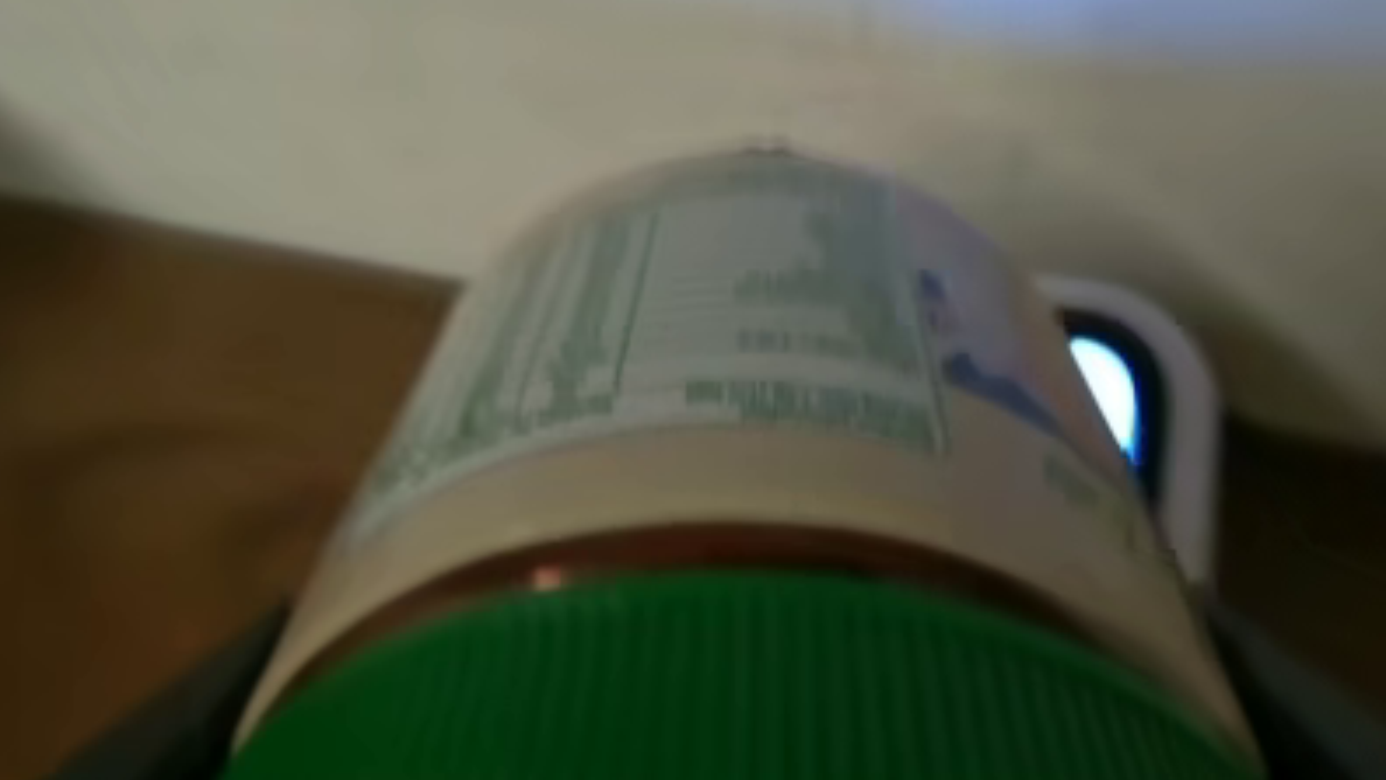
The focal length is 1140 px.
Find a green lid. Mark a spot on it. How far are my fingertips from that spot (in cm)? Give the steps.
Where the fingertips would meet: at (714, 695), depth ~ 9.5 cm
Green lid: at (701, 739), depth ~ 5.3 cm
Ahead = object depth - fingertip depth = 5.3 - 9.5 = -4.2 cm
Right of the fingertips ~ -0.1 cm
Down from the fingertips ~ -1.3 cm
Distance = sqrt(ahead**2 + right**2 + down**2) = sqrt((-4.2)**2 + (-0.1)**2 + (-1.3)**2) = 4.4 cm
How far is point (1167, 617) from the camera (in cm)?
7.2
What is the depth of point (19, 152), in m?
0.411
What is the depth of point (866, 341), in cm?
7.8
